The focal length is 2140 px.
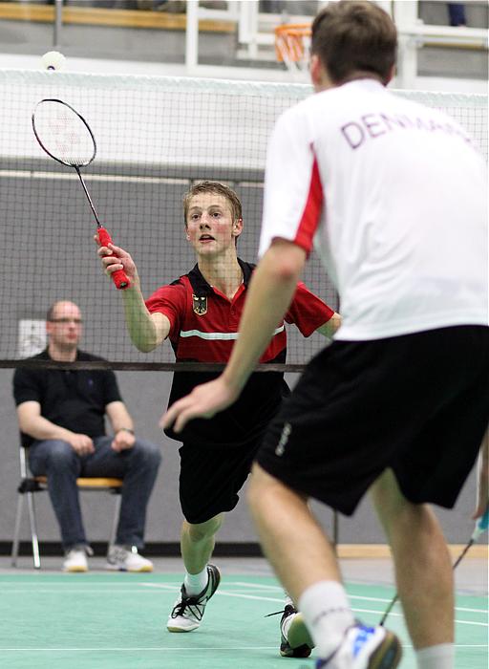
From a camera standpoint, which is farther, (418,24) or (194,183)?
(418,24)

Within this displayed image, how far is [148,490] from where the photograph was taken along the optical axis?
13768 mm

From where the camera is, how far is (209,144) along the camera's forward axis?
15221mm

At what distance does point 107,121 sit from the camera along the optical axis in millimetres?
14481

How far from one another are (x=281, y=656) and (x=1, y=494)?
774 centimetres

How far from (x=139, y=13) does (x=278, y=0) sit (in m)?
1.30

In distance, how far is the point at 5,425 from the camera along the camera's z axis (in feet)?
50.0

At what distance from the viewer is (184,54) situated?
18.0 m

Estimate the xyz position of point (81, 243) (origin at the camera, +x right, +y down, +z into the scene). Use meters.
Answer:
(-1.14, -0.64, 14.97)

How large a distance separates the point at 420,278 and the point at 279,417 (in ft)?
1.35

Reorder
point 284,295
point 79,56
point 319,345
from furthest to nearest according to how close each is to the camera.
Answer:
1. point 79,56
2. point 319,345
3. point 284,295

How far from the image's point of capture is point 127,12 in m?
18.3

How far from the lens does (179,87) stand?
12528mm

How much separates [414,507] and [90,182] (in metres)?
10.6

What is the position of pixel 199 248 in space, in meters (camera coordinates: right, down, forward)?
(-0.18, -0.33, 8.38)

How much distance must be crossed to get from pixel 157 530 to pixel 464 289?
11267 mm

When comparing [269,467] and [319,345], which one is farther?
[319,345]

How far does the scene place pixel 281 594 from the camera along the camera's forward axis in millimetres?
11257

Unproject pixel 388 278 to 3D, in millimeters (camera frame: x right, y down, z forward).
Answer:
(286, -111, 4269)

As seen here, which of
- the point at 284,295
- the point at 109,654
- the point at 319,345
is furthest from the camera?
the point at 319,345

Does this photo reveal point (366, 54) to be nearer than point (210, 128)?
Yes

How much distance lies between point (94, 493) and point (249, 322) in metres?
11.3

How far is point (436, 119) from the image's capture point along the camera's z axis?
4594 millimetres
